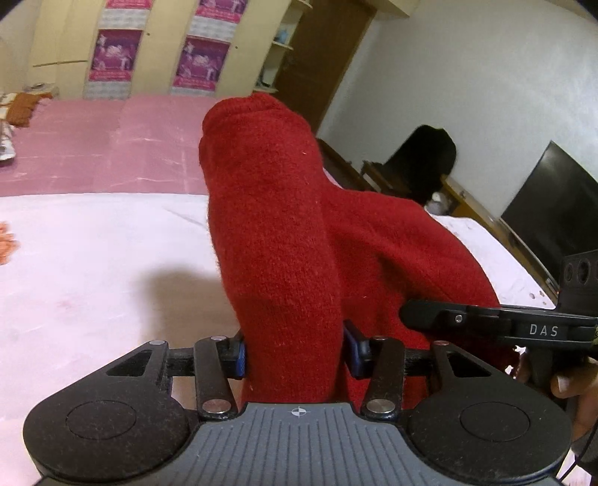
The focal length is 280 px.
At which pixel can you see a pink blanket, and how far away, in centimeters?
(112,142), 87.0 centimeters

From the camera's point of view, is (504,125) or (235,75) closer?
(504,125)

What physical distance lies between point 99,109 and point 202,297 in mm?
1631

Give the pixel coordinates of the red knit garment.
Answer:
(284,231)

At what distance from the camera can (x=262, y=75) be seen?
2.33 meters

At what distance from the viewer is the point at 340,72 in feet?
8.61

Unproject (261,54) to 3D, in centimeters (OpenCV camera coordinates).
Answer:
(-35.6, -179.4, 187.5)

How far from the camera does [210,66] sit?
5.826ft

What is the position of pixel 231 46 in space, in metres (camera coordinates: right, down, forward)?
(-0.582, -1.771, 1.712)

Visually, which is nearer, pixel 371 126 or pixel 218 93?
pixel 218 93

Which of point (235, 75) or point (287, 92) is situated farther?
point (287, 92)

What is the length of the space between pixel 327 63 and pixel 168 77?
1721mm

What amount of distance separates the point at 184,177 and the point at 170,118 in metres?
0.62

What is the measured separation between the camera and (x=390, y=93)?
232.8cm

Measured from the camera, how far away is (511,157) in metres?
1.54

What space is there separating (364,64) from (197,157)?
2.64 m

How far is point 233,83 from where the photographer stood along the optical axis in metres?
1.99

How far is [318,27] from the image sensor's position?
2101mm

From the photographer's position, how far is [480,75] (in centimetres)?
155.7
